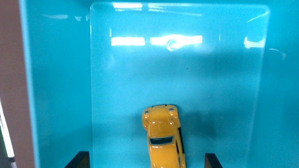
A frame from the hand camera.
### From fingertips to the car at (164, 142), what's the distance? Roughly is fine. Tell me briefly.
Around 8 cm, I'd say.

